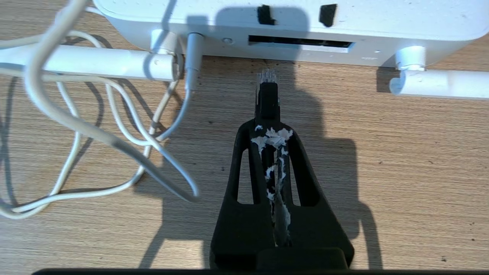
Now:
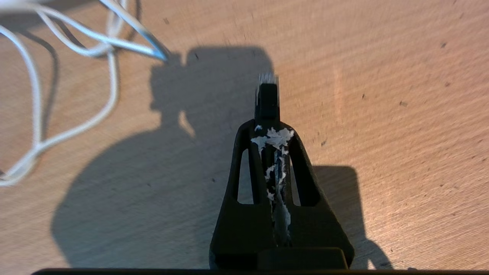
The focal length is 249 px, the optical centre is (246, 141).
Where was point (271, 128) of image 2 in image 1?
on the gripper
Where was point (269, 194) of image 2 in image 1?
on the gripper
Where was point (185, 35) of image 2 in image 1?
hidden
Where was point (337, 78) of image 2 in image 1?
hidden
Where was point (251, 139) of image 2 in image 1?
on the gripper
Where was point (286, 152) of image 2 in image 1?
on the gripper
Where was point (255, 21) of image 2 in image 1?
hidden
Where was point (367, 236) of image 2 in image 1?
out of view
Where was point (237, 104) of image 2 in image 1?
hidden
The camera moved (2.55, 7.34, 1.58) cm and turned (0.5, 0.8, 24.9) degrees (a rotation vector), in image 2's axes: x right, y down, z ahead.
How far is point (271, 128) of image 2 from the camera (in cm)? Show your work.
Match in image 1: it moves with the camera, so can't triangulate
Estimated depth ≈ 10.8 cm
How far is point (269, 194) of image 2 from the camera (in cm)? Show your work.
Match in image 1: it moves with the camera, so can't triangulate
Estimated depth ≈ 9.3 cm
